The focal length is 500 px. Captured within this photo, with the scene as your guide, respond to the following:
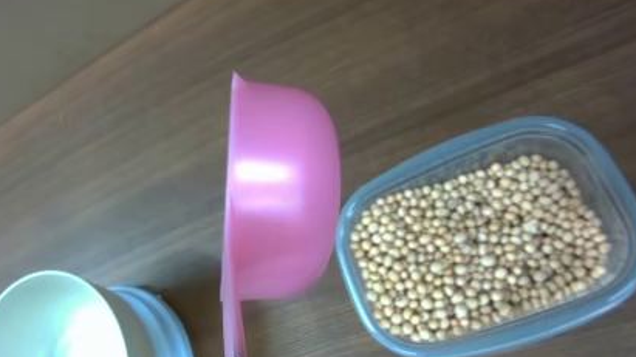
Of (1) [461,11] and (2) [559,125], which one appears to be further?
(1) [461,11]

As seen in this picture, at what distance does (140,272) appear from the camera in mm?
458

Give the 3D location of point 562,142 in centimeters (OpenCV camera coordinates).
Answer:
(13.8, -2.0, 30.9)

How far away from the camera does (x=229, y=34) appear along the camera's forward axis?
49.1 cm

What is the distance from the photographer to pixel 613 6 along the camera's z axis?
384 millimetres

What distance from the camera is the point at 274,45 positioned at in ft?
1.545

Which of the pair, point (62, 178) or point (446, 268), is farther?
point (62, 178)

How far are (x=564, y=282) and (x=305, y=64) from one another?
0.267 metres

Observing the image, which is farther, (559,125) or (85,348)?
(85,348)

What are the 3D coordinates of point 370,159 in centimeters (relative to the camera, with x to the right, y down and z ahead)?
(4.0, -1.4, 41.2)

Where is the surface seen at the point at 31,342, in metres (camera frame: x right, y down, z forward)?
(-0.250, 0.143, 0.401)

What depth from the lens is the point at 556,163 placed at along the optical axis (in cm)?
33.1

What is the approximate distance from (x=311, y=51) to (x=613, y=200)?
0.264 m

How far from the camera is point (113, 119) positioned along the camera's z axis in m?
0.517

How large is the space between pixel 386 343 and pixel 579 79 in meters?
0.231

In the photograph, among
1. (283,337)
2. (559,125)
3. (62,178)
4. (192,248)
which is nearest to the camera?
(559,125)

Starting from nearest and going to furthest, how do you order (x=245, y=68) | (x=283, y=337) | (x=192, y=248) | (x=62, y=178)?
(x=283, y=337), (x=192, y=248), (x=245, y=68), (x=62, y=178)

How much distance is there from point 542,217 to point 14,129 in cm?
56.5

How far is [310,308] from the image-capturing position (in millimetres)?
397

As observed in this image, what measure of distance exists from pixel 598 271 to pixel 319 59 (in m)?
0.267

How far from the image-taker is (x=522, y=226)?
331 millimetres

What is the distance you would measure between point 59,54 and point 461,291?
1.543 feet

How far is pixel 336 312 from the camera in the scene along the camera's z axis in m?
0.389
